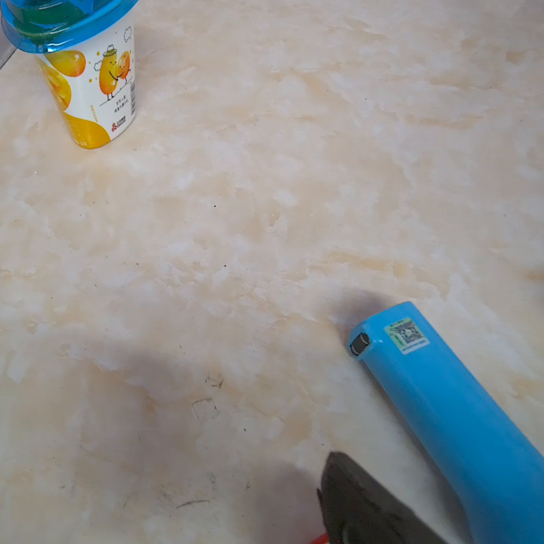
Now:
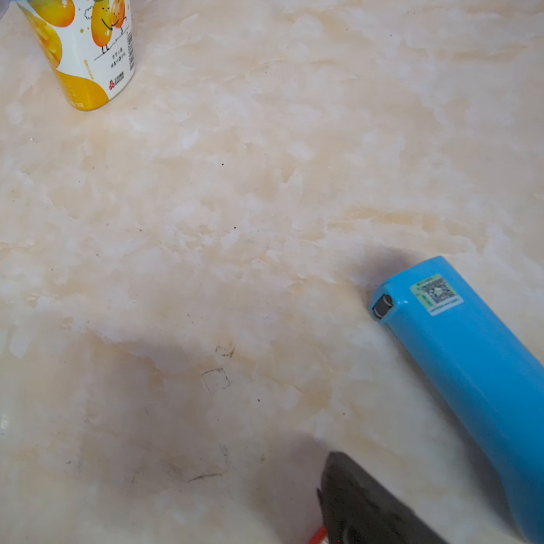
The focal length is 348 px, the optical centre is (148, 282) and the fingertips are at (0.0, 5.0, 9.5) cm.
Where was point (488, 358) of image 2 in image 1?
[451, 396]
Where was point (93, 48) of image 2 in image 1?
[99, 95]
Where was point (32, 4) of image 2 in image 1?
[47, 57]
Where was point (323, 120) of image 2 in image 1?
[306, 170]
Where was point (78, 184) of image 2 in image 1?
[79, 217]
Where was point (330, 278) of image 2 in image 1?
[312, 316]
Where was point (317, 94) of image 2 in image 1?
[301, 147]
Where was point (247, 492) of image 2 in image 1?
[233, 519]
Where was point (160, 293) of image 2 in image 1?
[154, 324]
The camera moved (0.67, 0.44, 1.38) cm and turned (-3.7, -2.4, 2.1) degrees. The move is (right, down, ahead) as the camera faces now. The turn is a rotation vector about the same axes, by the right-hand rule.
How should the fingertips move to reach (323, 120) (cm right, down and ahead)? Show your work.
Same point in image 1: (306, 170)
Lens distortion: small, but non-square pixels can throw off triangulation
Depth ≈ 24.0 cm
Right of the camera ≈ 12.1 cm
Down from the camera ≈ -10.4 cm
From the fingertips = (right, down, depth) - fingertips = (12.1, -10.4, 24.0) - (0.0, 5.0, 9.5) = (12.1, -15.4, 14.5) cm
Between the fingers? no
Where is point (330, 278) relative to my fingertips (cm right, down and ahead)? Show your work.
Same point in image 1: (312, 316)
Lens distortion: small, but non-square pixels can throw off triangulation
Depth ≈ 19.6 cm
Right of the camera = (x - centre x) * depth / focal length = (330 - 148) * 19.6 / 348 = 10.3 cm
Down from the camera = (y - centre y) * depth / focal length = (278 - 282) * 19.6 / 348 = -0.2 cm
From the fingertips = (right, down, depth) - fingertips = (10.3, -0.2, 19.6) - (0.0, 5.0, 9.5) = (10.3, -5.2, 10.1) cm
Between the fingers? no
